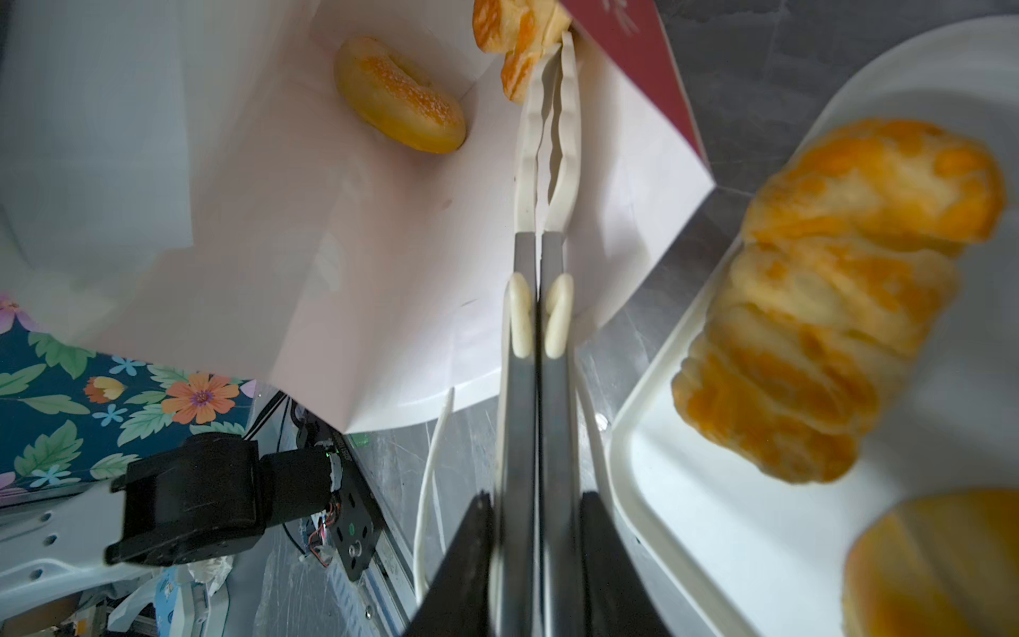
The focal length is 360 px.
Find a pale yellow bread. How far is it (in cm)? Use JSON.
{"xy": [387, 89], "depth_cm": 22.8}
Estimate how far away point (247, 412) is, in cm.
61.3
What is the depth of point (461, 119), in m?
0.26
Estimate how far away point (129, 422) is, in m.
0.51
